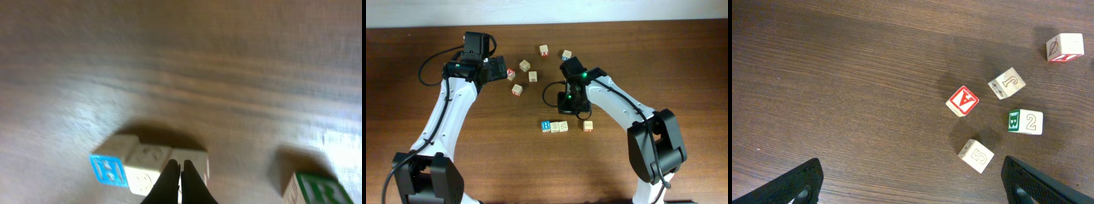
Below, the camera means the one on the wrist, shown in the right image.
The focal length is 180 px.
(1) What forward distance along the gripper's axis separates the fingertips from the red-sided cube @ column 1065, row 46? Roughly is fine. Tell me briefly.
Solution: Approx. 19 centimetres.
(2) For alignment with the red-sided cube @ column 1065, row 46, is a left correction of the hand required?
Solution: No
